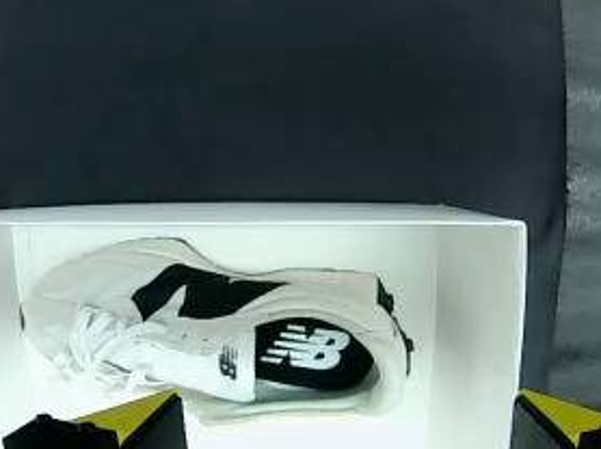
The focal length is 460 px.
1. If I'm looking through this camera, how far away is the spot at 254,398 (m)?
0.279 m or so.
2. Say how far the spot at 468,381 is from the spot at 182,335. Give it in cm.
About 18.9 cm apart.
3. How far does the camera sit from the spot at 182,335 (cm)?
About 26.5 cm from the camera.
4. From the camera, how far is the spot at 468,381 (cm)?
Close to 28.3 cm.
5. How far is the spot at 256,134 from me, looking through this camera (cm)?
Maybe 34.3 cm.
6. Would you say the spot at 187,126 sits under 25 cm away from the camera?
no
